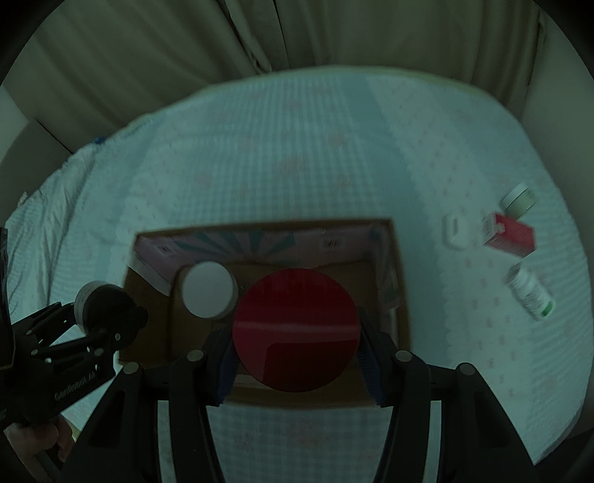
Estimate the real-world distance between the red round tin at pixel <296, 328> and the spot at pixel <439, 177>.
~34.8 cm.

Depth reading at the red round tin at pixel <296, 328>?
~8.6 cm.

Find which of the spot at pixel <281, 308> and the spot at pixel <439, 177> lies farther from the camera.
The spot at pixel <439, 177>.

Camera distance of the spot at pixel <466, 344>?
~20.9 cm.

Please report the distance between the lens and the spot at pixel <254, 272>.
~27.5 cm.

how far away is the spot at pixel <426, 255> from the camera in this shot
~26.2 cm.

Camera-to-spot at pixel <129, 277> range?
~22.0 cm.

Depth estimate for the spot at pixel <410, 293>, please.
~24.8 cm.

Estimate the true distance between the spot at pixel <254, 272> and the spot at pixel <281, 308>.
~19.0 cm.

